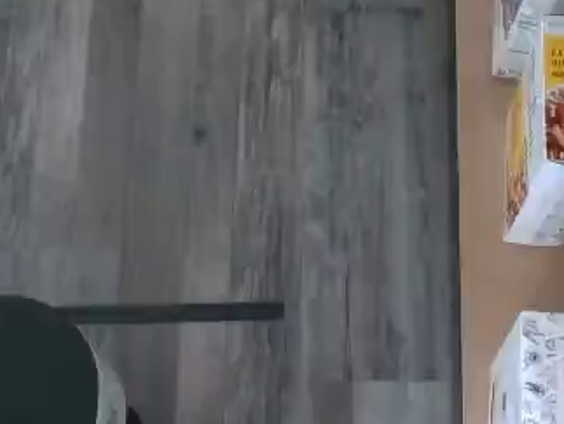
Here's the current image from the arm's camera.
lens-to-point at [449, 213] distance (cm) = 103.8
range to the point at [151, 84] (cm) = 111.1
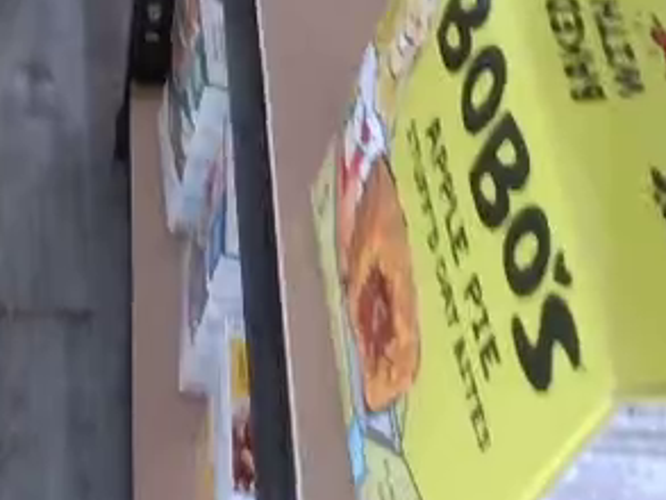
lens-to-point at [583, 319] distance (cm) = 24.0
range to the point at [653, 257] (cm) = 24.2
